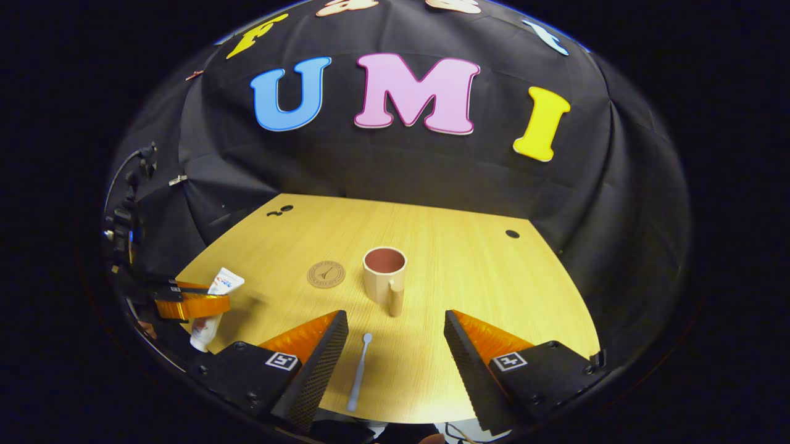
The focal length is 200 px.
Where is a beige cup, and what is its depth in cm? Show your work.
Pixel: (385, 261)
Edges: (364, 278), (404, 282)
Size in the image = sqrt((404 - 364)**2 + (282 - 278)**2) = 40 px
Actual size ~ 6.6 cm
Depth = focal length * actual size / size in the image = 200 * 6.6 / 40 = 33.0 cm
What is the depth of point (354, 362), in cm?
23.5
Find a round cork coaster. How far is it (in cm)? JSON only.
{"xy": [328, 272], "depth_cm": 41.7}
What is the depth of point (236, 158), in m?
0.64
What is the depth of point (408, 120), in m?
0.51
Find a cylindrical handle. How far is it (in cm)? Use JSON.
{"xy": [396, 288], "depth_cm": 27.5}
